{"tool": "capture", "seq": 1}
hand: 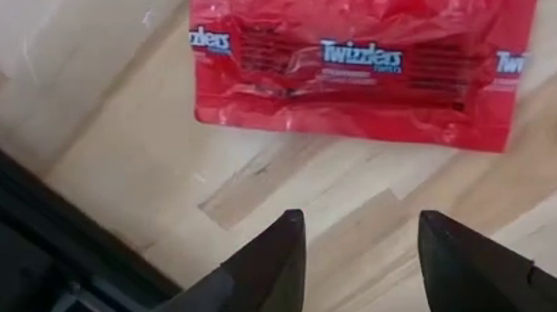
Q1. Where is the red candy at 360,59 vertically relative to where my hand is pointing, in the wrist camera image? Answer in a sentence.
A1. On the wrist cam picture, the red candy at 360,59 is away from where the fingers aim, vertically, by 3.5 cm up.

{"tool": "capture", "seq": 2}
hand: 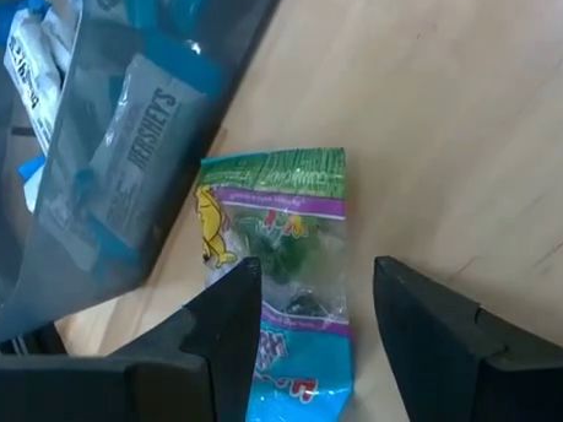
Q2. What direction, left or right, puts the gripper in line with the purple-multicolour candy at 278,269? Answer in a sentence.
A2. Compared with the jaws, the purple-multicolour candy at 278,269 is off to the left.

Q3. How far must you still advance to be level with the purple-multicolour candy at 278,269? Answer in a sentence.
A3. The purple-multicolour candy at 278,269 lies ahead of the gripper tips, along the gripper axis, by 0.8 cm.

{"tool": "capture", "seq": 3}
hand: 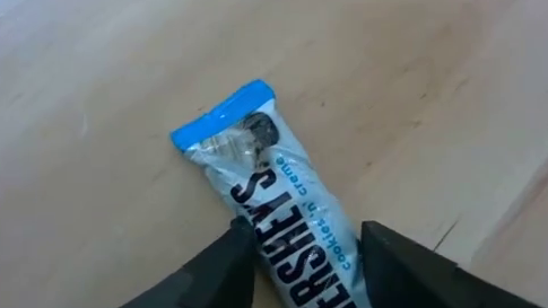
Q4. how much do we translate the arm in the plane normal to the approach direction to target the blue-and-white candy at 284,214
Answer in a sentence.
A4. The alignment correction needed for the blue-and-white candy at 284,214 in the gripper's own frame is 0.8 cm to the left and 1.1 cm up.

